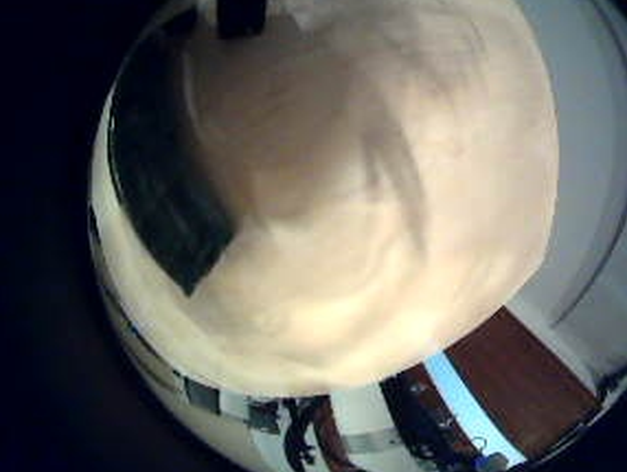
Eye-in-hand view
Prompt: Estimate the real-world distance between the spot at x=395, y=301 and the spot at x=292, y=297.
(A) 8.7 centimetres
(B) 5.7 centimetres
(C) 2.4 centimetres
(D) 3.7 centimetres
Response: B

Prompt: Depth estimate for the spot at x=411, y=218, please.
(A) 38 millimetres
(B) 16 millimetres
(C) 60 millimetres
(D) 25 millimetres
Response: C

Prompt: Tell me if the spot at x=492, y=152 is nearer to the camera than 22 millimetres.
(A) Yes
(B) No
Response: B

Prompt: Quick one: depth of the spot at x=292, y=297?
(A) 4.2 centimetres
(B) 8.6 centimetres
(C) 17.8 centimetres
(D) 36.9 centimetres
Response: B

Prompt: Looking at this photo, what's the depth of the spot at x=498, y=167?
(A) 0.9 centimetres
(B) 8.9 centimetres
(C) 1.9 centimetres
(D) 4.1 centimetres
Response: D

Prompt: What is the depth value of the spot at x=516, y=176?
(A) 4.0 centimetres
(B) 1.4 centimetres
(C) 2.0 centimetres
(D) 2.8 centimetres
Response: A

